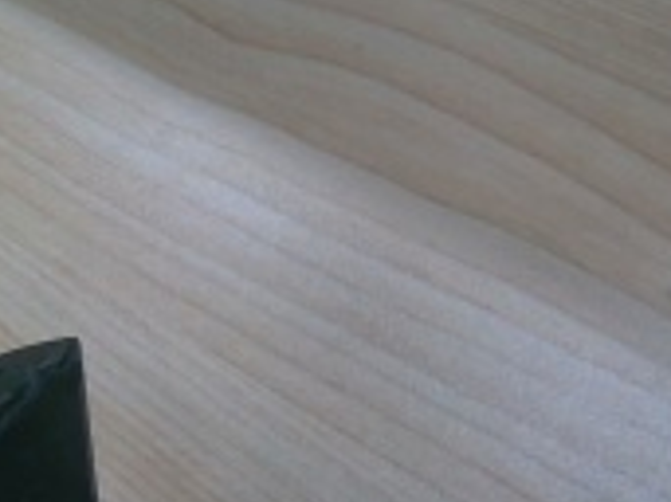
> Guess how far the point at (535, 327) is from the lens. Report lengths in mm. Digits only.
134
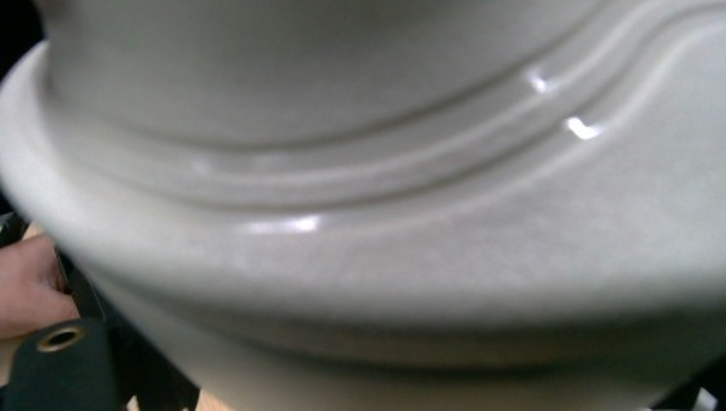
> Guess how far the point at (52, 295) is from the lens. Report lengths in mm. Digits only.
226
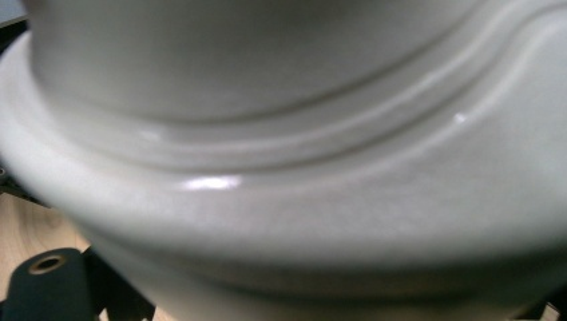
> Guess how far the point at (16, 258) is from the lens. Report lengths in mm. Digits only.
171
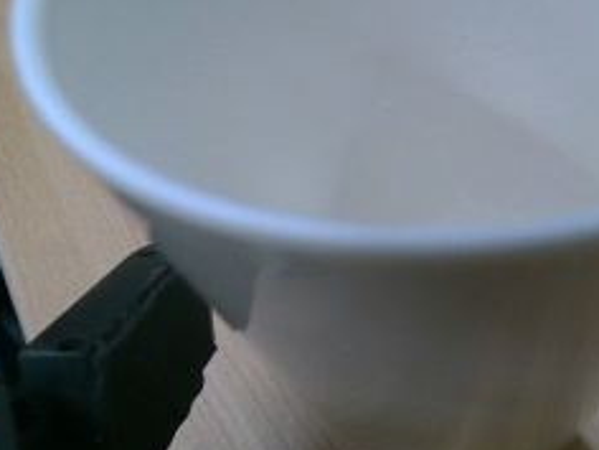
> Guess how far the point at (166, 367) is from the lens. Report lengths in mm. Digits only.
79
